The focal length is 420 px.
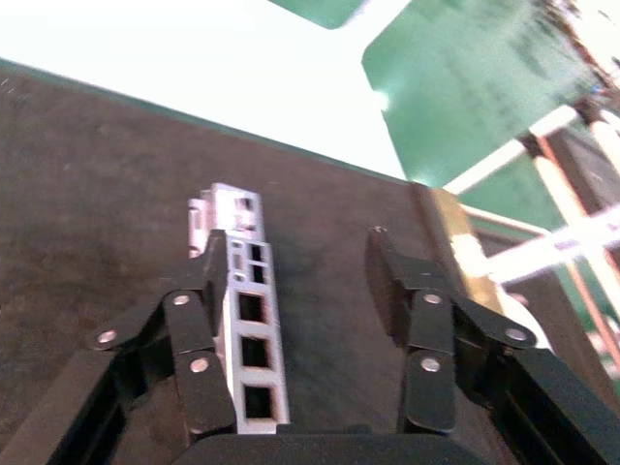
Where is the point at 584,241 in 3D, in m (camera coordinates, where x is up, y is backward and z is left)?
(-0.010, -0.454, -0.279)

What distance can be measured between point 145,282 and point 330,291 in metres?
0.117

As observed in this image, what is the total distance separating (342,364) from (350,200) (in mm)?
117

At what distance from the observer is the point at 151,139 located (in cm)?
22.0

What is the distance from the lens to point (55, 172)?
7.04 inches

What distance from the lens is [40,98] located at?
0.625 ft

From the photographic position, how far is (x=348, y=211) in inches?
11.78

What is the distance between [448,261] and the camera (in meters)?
0.342

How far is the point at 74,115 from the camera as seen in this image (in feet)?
0.647

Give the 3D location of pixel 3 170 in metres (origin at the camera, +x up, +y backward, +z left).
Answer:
(0.026, -0.166, 0.129)

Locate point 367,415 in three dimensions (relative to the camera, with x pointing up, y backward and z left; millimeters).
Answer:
(-104, -241, -32)

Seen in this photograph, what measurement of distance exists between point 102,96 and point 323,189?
0.148 m

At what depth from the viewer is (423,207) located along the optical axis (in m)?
0.357

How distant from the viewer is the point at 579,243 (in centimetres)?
45.8

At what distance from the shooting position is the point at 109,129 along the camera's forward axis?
20.6cm
